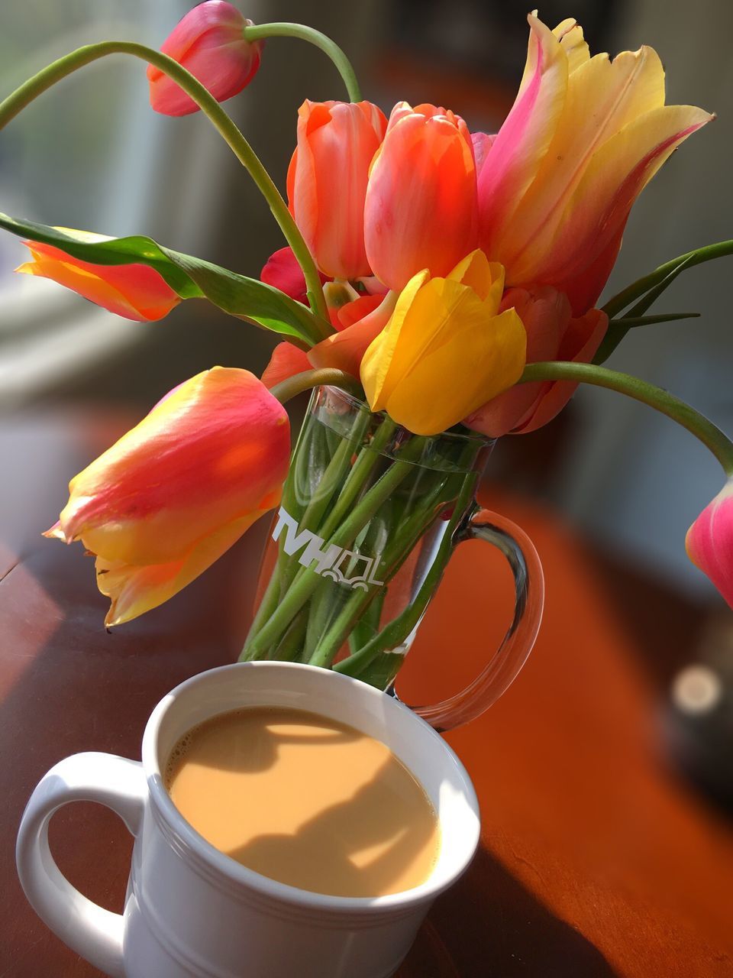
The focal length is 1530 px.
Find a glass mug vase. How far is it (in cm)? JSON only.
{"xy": [383, 552], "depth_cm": 52.3}
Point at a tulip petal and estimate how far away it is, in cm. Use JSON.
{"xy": [523, 137], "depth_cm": 44.4}
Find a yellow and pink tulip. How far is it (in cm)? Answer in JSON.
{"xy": [575, 161], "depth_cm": 44.9}
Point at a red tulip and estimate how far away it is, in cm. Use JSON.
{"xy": [179, 488], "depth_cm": 41.8}
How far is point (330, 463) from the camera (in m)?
0.522
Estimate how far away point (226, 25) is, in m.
0.504
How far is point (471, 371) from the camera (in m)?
0.433
